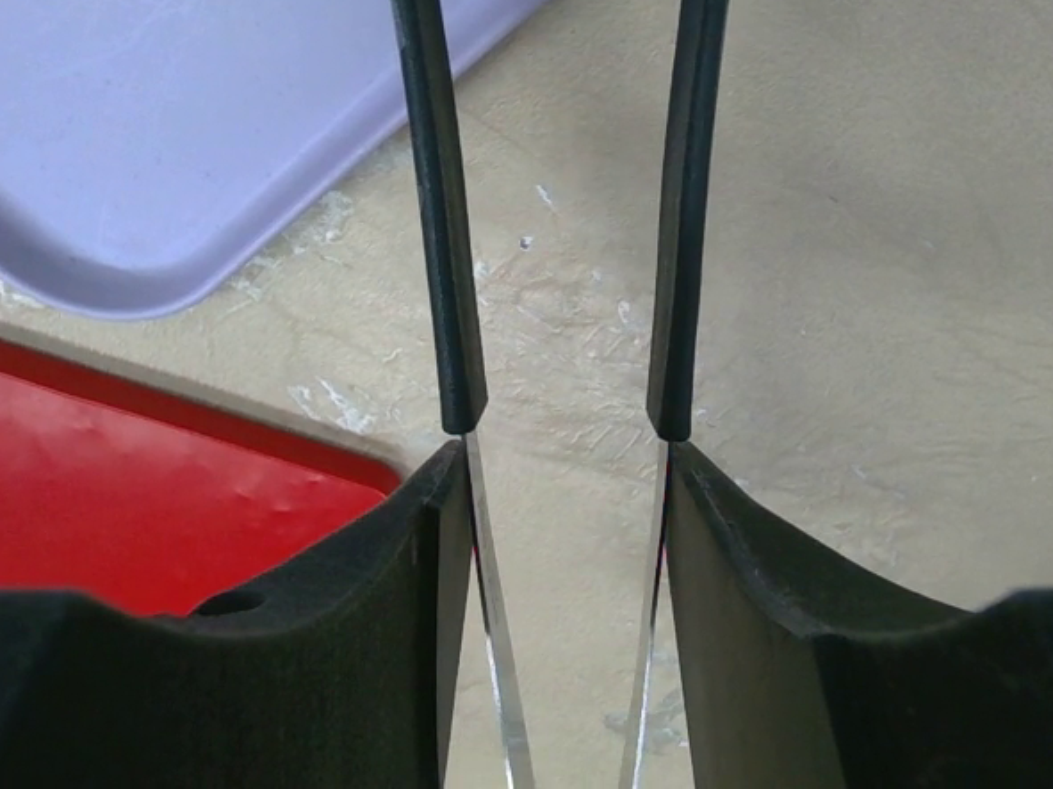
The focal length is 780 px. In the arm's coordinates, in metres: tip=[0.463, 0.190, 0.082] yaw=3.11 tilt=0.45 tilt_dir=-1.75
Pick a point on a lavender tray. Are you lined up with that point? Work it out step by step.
Lavender tray: at (109, 93)
Spot straight below the gripper: (554, 323)
Gap right in the picture: about -0.098 m
Gap up in the picture: about 0.061 m
Picture right, in the arm's axes = (cos(yaw), sin(yaw)) = (cos(3.11), sin(3.11)) = (-1.000, 0.032)
Picture up, in the arm's axes = (-sin(yaw), cos(yaw)) = (-0.032, -1.000)
Move = gap right * picture right + gap up * picture up = -0.098 * (-1.000, 0.032) + 0.061 * (-0.032, -1.000) = (0.096, -0.064) m
New position = tip + move = (0.463, 0.190) + (0.096, -0.064) = (0.559, 0.126) m
Length of the move = sqrt(0.096^2 + (-0.064)^2) = 0.115 m
Lined up (within 0.02 m)? 0.115 >= 0.02, so no
